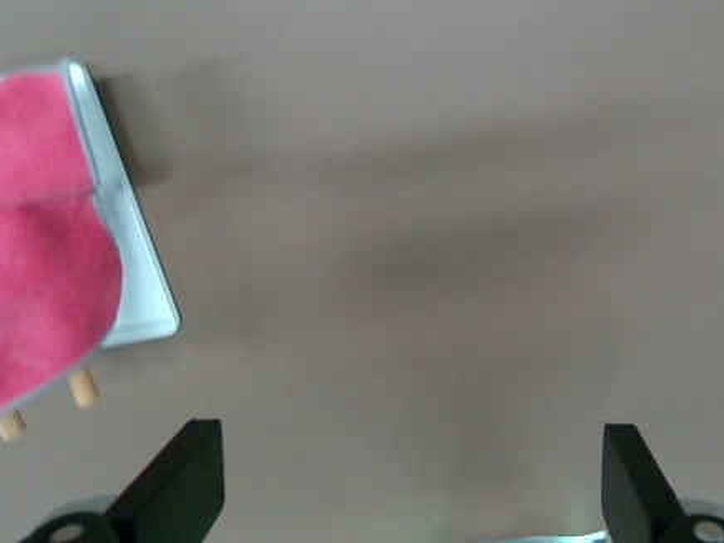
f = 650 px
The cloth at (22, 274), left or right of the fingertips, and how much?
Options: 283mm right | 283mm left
283mm left
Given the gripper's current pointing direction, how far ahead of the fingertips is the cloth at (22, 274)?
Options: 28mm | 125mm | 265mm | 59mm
265mm
